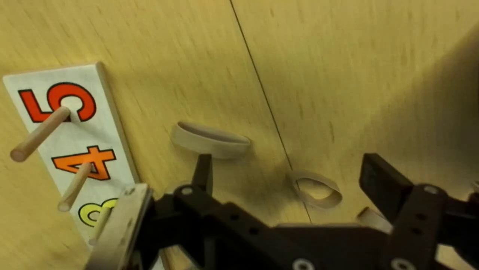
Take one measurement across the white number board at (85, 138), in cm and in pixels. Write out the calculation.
Physical size ≈ 5.9 cm
Endpoints: (43, 160), (120, 122)
Size in pixels = √((120 − 43)² + (160 − 122)²) = 86 px
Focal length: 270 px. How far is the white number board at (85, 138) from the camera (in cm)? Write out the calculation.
Depth = focal length × physical size / size in pixels = 270 × 5.9 / 86 = 18.5 cm
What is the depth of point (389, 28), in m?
0.182
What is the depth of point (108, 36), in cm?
16.4
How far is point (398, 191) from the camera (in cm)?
12.9
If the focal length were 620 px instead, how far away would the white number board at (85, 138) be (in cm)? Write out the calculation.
Depth = focal length × physical size / size in pixels = 620 × 5.9 / 86 = 42.5 cm
